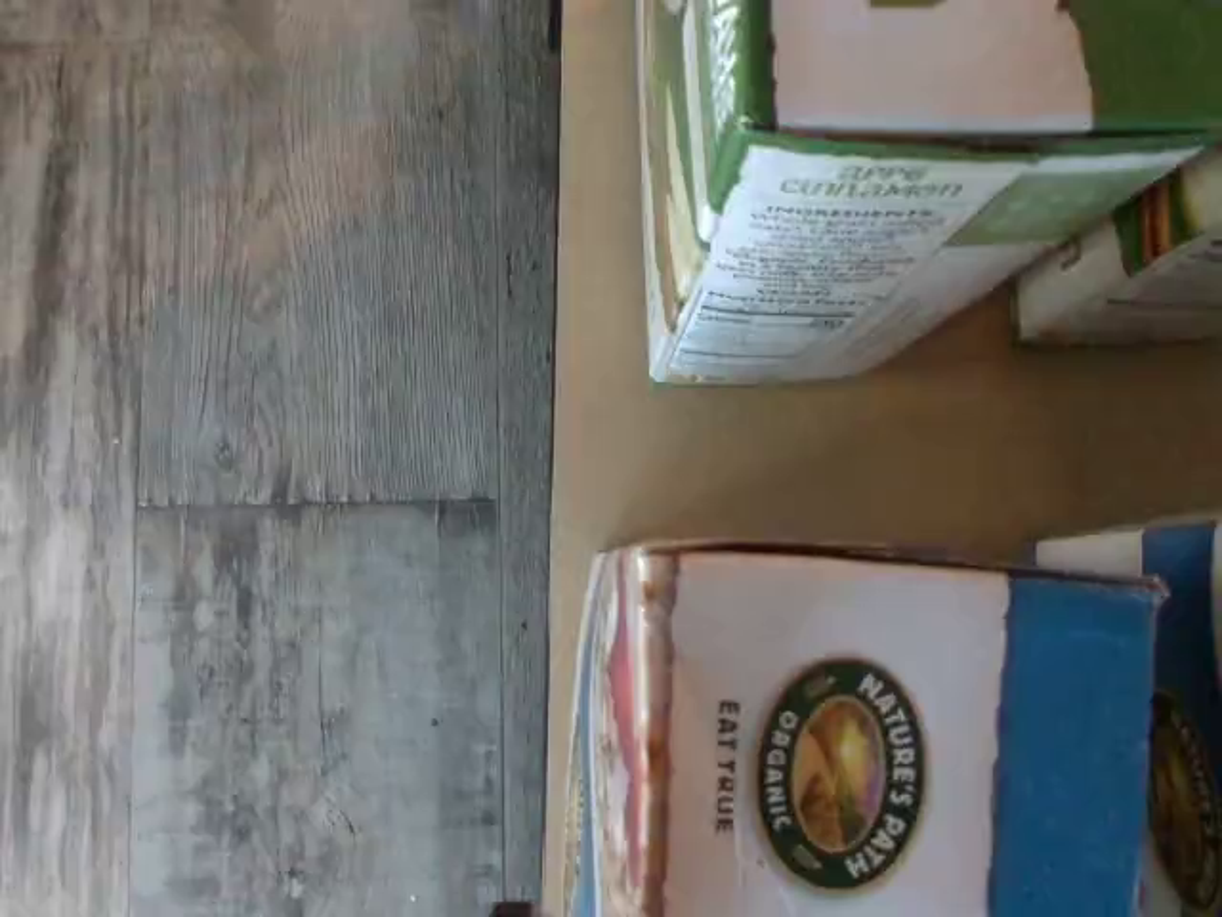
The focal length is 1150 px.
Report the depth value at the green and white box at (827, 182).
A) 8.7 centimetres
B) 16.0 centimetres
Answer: B)
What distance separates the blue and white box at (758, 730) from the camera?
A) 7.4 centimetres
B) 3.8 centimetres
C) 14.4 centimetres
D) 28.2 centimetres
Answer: C)
